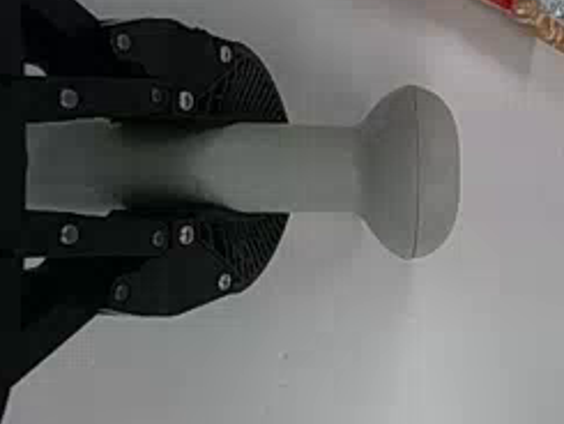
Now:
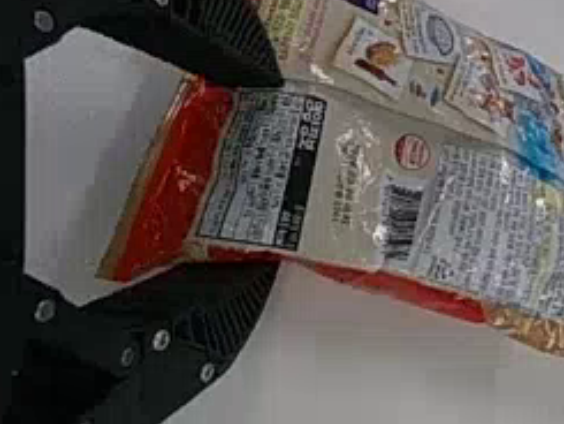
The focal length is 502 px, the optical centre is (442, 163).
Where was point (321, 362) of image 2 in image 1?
[400, 15]
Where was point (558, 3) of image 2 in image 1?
out of view
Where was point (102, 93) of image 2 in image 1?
out of view
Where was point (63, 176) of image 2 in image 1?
out of view
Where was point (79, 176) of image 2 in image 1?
out of view
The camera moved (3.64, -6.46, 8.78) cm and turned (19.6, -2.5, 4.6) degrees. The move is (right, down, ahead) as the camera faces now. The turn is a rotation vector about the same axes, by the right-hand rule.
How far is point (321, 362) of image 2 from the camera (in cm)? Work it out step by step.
Same point in image 1: (400, 15)
Lens distortion: small
Without the rotation = (400, 15) rotated by (-19.6, 2.5, -4.6) degrees = (419, 194)
Parallax in y = 194 − 362 = -168 px
Pixels from centre = 194 − 163 = 31 px
Depth = (focal length × move down − pixels from centre × move ahead) / parallax = (502 × (-6.46) − 31 × 8.78) / (-168) = (-3242.92 − 272.18) / (-168) = -3515.1 / (-168) = 20.9 cm
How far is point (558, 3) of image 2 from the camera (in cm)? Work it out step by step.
Same point in image 1: out of view, so can't triangulate
Estimated depth ≈ 41.1 cm
